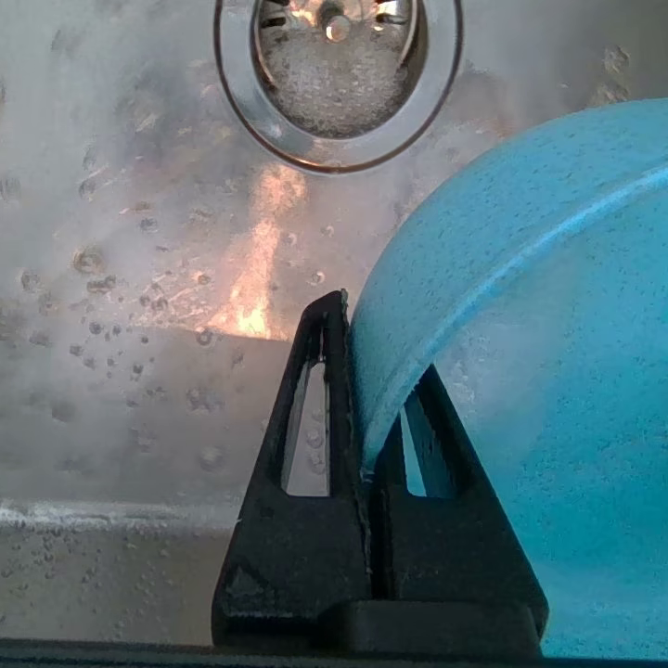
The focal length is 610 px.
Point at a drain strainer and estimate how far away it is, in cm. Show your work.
Location: (337, 66)
Endpoints: (225, 85), (447, 85)
Apparent size = 447 - 225 = 222 px
Actual size ≈ 12.1 cm
Distance = focal length × actual size / apparent size = 610 × 12.1 / 222 = 33.2 cm
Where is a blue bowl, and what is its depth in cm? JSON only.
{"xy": [658, 211], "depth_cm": 13.2}
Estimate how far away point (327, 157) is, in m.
0.327
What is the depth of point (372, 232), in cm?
35.0
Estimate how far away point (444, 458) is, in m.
0.093
